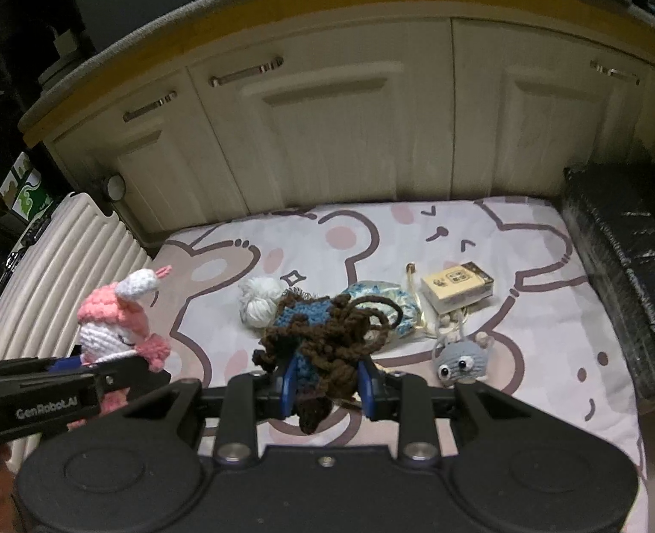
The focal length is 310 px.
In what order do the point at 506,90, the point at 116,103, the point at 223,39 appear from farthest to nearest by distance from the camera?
the point at 116,103
the point at 506,90
the point at 223,39

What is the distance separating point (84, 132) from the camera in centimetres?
40.8

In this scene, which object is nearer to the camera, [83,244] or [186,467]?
[186,467]

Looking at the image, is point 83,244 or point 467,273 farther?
point 83,244

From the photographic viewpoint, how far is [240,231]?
0.526 meters

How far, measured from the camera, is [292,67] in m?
0.351

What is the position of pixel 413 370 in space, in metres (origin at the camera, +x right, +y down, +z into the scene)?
(0.091, 0.109, 0.316)

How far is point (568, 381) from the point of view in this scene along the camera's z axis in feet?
0.850

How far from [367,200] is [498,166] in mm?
222

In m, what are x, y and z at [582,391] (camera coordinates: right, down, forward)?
(0.281, 0.133, 0.246)

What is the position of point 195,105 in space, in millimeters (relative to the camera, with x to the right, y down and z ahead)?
(-192, -237, 396)

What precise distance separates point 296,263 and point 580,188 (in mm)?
445

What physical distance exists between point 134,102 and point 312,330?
48.0cm

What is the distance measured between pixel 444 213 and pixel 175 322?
0.436 meters

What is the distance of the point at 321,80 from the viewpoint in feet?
1.197

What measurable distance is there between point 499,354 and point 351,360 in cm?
26.7

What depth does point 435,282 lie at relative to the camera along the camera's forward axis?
1.154 feet

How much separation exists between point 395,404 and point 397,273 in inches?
13.01

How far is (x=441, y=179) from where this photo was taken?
466 mm

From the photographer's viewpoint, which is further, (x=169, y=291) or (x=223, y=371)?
(x=169, y=291)

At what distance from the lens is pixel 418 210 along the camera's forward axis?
0.474 meters

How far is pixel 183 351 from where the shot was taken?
0.391 m

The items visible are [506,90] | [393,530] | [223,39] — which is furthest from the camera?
[506,90]
